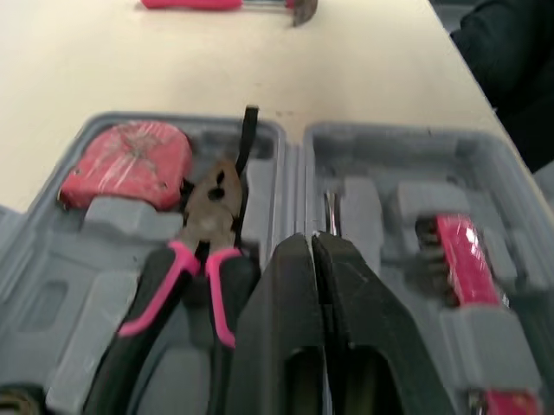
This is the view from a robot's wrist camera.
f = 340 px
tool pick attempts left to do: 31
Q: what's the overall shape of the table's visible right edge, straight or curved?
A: straight
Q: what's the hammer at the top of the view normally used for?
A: driving in nails
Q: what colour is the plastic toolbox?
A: The plastic toolbox is grey.
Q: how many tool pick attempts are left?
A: 31 attempts
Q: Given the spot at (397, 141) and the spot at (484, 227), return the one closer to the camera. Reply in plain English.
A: Going with the spot at (484, 227).
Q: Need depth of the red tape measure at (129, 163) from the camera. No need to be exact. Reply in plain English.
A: 18 cm or so.
